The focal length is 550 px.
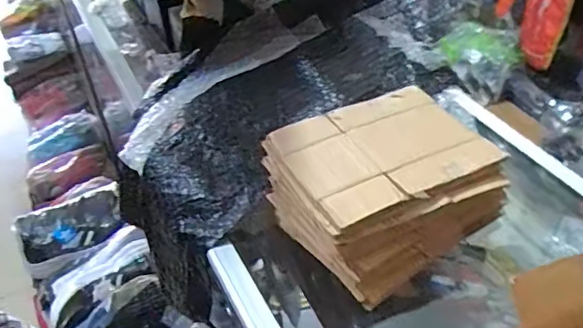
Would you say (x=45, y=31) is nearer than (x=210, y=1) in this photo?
No

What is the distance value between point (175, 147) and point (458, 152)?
1.129ft

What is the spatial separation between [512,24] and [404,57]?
1728 millimetres

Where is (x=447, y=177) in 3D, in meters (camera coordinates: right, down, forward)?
(0.156, 0.013, 0.548)

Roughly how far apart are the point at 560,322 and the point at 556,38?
180.3 cm

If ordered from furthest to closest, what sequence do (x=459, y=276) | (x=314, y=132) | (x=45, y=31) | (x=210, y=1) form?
1. (x=45, y=31)
2. (x=210, y=1)
3. (x=459, y=276)
4. (x=314, y=132)

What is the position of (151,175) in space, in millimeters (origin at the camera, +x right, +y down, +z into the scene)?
(-177, 14, 693)

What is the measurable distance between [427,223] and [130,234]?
3.043 ft

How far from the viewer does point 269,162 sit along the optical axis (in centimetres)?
59.8

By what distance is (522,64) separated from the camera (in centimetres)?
222.8

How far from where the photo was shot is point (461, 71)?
2.401m

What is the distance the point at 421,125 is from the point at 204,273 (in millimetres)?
307

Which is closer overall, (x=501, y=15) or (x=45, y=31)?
(x=501, y=15)

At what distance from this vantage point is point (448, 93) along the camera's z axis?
76.2 cm

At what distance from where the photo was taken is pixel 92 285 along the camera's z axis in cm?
124.5

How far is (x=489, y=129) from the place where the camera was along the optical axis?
2.463 ft

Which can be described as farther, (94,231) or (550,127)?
(550,127)

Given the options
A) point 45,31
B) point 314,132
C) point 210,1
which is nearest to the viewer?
point 314,132

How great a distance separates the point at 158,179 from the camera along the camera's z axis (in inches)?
26.98

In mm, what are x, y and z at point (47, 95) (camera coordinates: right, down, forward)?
(-1167, -329, 2622)

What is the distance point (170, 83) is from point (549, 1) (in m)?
1.663

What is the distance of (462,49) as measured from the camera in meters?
2.378

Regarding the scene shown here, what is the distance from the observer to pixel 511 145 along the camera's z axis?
29.59 inches
